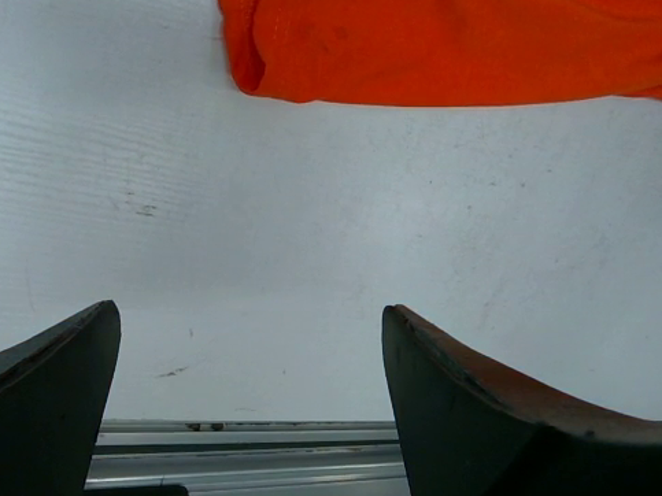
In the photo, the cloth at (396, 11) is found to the right of the gripper.
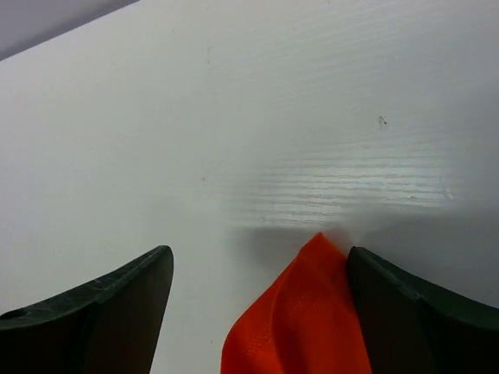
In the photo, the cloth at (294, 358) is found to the right of the gripper.
